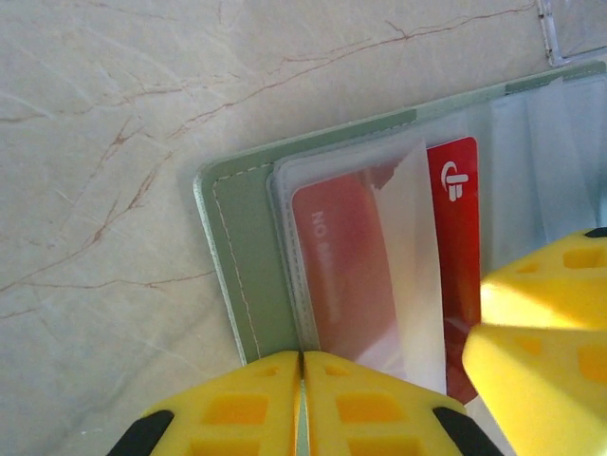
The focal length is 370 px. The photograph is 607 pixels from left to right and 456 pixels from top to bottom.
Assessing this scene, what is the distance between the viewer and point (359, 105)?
0.095 metres

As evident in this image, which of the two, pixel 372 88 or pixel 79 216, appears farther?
pixel 372 88

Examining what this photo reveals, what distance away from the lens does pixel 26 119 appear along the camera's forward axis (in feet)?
0.202

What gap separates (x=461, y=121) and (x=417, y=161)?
0.088ft

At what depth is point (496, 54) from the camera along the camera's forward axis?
117 millimetres

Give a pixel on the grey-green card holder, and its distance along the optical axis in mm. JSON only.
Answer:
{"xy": [242, 247], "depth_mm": 80}

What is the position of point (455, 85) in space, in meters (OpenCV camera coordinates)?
(0.047, -0.043, 0.111)

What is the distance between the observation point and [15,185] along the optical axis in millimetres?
62

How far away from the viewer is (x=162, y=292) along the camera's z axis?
0.078m

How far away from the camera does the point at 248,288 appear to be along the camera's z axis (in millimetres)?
82

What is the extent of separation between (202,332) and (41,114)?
2.06 inches

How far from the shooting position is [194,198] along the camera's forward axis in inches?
3.06

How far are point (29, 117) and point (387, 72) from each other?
3.16 inches

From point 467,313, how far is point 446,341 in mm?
10

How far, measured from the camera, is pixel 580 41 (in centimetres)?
14.0

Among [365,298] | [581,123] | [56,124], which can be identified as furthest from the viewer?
[581,123]

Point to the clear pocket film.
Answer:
(408, 247)

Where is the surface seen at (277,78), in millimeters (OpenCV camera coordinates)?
(-5, -33, 82)
